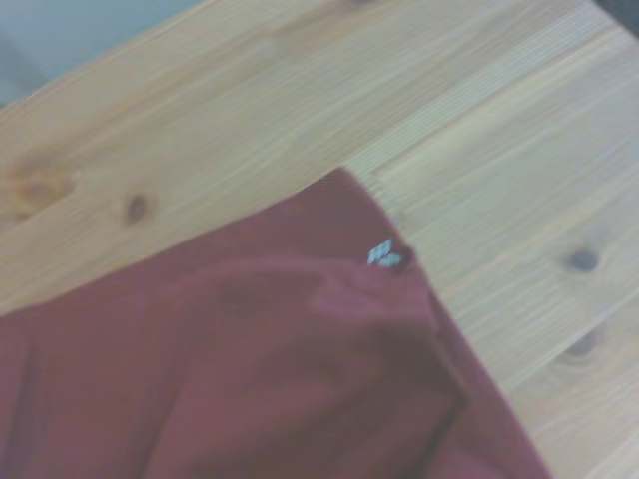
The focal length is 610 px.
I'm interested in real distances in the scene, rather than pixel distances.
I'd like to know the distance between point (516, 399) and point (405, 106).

About 18.2 centimeters

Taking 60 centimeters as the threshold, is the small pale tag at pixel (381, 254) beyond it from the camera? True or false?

False

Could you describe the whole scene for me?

A reddish, slightly rumpled piece of cloth lies across the lower part of the view, with a small pale logo-like mark near its corner. It rests on a light wooden surface with visible grain and dark knots. A bluish-grey area shows at the top left, and a dark patch sits in the top right corner.

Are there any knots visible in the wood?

Yes, several dark ones.

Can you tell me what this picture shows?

It shows a piece of dark reddish fabric, with a small pale mark near one corner, lying on a light wooden surface.

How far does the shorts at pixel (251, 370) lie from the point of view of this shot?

About 30.4 centimeters

